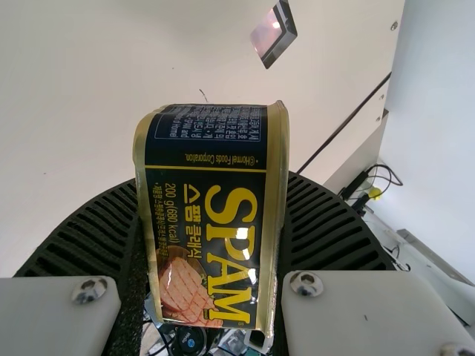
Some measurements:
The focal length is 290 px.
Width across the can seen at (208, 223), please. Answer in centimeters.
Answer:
4.5
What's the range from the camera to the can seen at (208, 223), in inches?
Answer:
3.8
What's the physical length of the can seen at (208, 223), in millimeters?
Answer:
87
